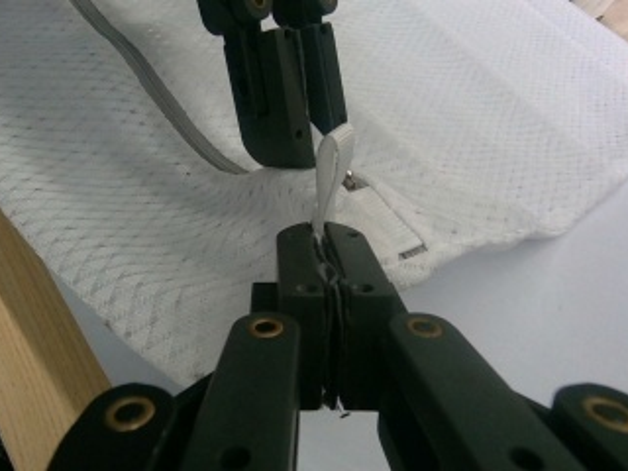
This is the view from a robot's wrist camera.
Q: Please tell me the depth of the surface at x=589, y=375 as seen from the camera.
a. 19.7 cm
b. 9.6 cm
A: a. 19.7 cm
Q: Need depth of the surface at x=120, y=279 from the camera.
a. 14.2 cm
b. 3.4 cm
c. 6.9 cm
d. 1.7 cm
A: a. 14.2 cm
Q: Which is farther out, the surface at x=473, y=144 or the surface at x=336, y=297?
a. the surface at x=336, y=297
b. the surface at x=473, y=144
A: b. the surface at x=473, y=144
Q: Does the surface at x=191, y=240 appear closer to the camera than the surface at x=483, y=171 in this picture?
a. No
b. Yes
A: b. Yes
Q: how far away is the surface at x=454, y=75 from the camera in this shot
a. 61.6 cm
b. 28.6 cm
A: b. 28.6 cm
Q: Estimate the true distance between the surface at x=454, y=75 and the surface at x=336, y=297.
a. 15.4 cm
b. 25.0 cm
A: b. 25.0 cm
